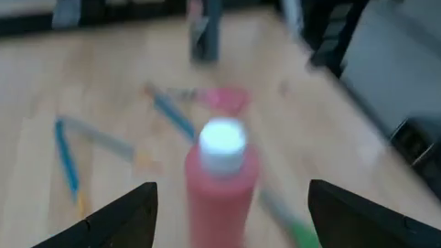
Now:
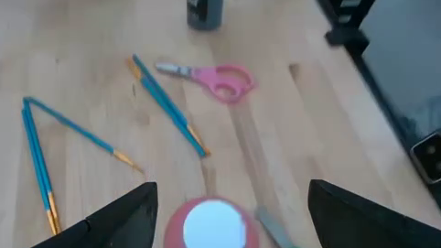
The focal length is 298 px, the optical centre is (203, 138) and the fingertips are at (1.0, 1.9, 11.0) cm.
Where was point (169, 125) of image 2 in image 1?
[178, 134]
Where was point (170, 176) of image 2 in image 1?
[182, 172]
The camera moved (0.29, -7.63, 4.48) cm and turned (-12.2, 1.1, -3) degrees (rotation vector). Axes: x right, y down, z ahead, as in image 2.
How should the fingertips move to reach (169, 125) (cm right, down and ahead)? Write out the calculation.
In image 1: (178, 134)
Lens distortion: small
Corrected for the turn = (178, 134) rotated by (12.2, -1.1, 3) degrees = (173, 68)
Shift in y = 68 - 125 = -57 px
Pixels from centre = 68 - 138 = -70 px
Depth = (focal length * move down - pixels from centre * move ahead) / shift = (298 * (-7.63) - (-70) * 4.48) / (-57) = (-2273.74 - (-313.6)) / (-57) = -1960.14 / (-57) = 34.4 cm
Right of the camera = (x - centre x) * depth / focal length = (169 - 203) * 34.4 / 298 = -3.9 cm
Down from the camera = (y - centre y) * depth / focal length = (125 - 138) * 34.4 / 298 = -1.5 cm
From the fingertips = (right, down, depth) - fingertips = (-3.9, -1.5, 34.4) - (1.0, 1.9, 11.0) = (-4.9, -3.4, 23.4) cm
Between the fingers? no
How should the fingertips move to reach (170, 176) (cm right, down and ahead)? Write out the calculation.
In image 1: (182, 172)
Lens distortion: small
Corrected for the turn = (182, 172) rotated by (12.2, -1.1, 3) degrees = (176, 107)
Shift in y = 107 - 176 = -69 px
Pixels from centre = 107 - 138 = -31 px
Depth = (focal length * move down - pixels from centre * move ahead) / shift = (298 * (-7.63) - (-31) * 4.48) / (-69) = (-2273.74 - (-138.88)) / (-69) = -2134.86 / (-69) = 30.9 cm
Right of the camera = (x - centre x) * depth / focal length = (170 - 203) * 30.9 / 298 = -3.4 cm
Down from the camera = (y - centre y) * depth / focal length = (176 - 138) * 30.9 / 298 = 3.9 cm
From the fingertips = (right, down, depth) - fingertips = (-3.4, 3.9, 30.9) - (1.0, 1.9, 11.0) = (-4.4, 2.0, 19.9) cm
Between the fingers? no
